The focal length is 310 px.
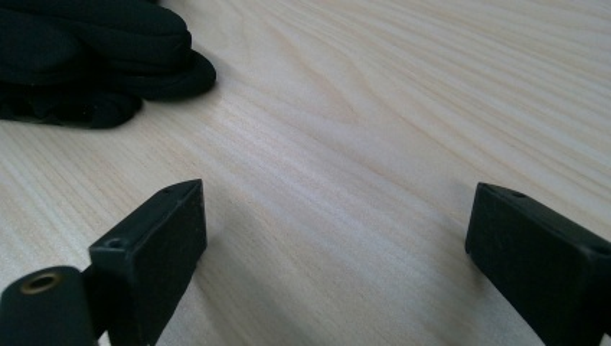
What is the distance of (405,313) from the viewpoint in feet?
0.306

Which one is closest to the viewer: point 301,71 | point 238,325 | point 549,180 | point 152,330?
point 152,330

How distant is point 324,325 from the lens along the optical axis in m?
0.092

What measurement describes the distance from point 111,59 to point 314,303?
4.55 inches

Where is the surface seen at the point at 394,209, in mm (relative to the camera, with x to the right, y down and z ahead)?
(31, 12, 109)

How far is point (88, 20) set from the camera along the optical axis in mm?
112

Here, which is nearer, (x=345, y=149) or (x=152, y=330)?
(x=152, y=330)

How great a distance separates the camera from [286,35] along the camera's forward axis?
0.150 metres

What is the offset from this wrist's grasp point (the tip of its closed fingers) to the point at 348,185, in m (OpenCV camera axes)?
(0.007, -0.004, 0.001)

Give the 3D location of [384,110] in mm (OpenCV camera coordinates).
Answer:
(33, -26, 129)

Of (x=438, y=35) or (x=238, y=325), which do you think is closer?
(x=238, y=325)

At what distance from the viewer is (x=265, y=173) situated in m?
0.115

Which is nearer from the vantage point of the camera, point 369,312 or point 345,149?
point 369,312

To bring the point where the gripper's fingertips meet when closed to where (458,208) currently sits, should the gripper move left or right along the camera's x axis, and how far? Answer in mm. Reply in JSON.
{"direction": "right", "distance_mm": 45}

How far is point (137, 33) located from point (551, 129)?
0.165 metres

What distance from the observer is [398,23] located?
15.4 cm

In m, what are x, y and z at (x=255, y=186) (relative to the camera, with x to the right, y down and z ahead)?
(-0.017, 0.005, 0.113)

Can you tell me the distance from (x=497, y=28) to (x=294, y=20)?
10.0cm

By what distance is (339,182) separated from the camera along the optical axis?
114mm

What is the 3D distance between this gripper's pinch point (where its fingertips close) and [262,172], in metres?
0.026

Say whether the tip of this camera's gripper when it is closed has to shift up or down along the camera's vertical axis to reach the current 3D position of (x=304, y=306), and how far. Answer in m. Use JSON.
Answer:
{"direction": "down", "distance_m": 0.032}

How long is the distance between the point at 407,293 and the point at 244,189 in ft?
0.209

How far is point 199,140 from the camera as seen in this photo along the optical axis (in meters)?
0.122

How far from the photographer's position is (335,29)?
0.498 feet

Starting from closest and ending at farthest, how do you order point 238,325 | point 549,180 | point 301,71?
point 238,325
point 549,180
point 301,71

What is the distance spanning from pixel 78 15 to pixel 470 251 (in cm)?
15.6

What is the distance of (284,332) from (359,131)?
3.00 inches
